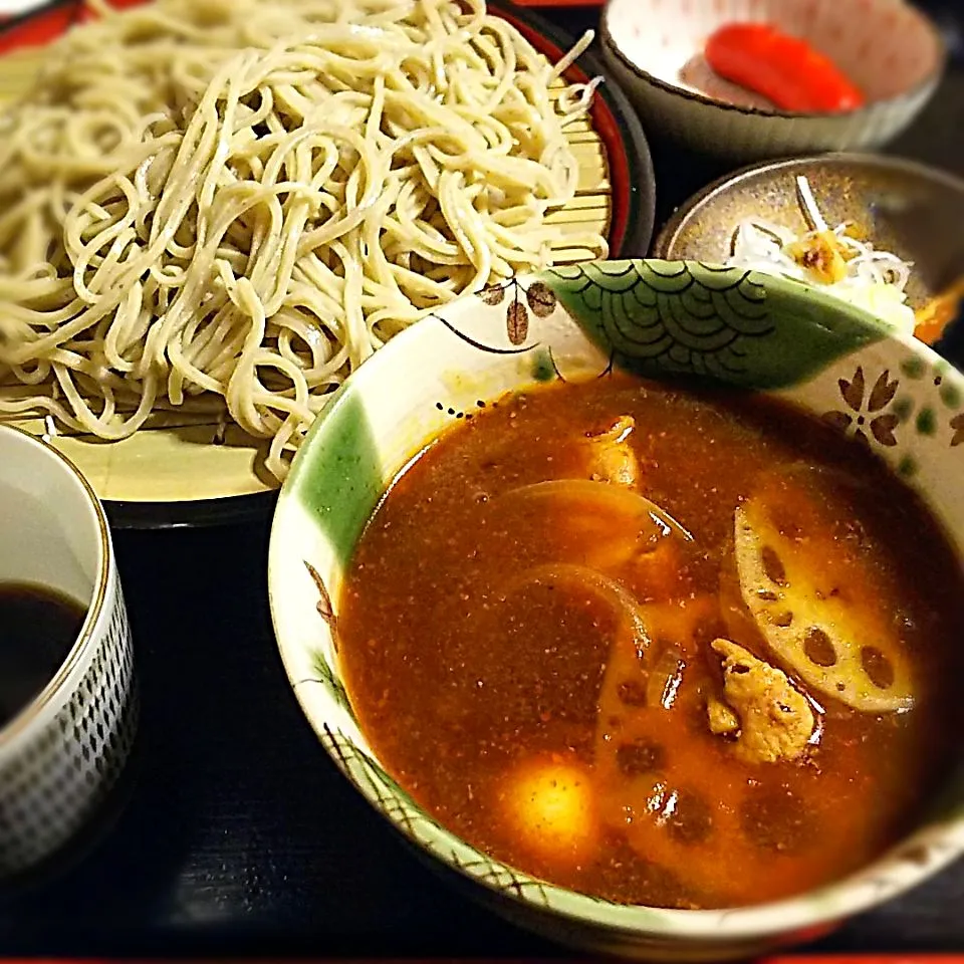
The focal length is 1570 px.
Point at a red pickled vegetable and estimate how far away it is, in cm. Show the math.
Pixel: (780, 69)
Endpoints: (710, 37), (863, 103)
Size in the image = √((863 - 710)² + (103 - 37)²) = 167 px
Real size ≈ 5.2 cm
Depth = focal length × real size / size in the image = 1570 × 5.2 / 167 = 48.9 cm
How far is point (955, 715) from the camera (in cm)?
31.8
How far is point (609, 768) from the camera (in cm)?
31.7
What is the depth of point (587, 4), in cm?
51.4
